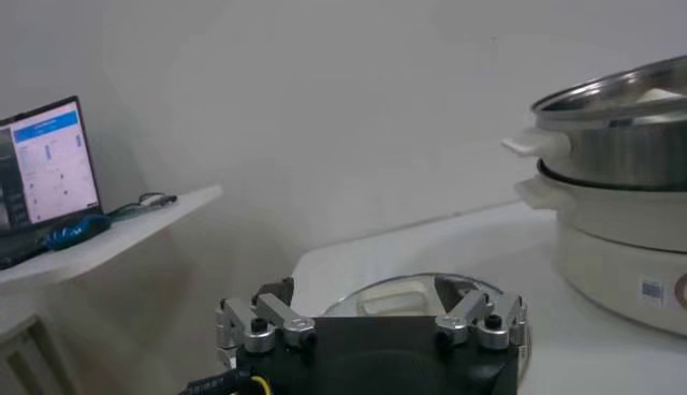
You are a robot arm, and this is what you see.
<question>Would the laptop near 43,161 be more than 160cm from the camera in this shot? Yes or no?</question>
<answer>no</answer>
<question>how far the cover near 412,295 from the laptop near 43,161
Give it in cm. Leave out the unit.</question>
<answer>78.7</answer>
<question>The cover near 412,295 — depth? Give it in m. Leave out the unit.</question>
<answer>0.413</answer>
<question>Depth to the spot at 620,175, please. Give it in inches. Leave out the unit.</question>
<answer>11.9</answer>
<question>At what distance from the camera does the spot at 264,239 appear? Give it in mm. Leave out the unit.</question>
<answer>817</answer>
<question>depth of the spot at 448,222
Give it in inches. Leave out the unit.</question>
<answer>28.4</answer>
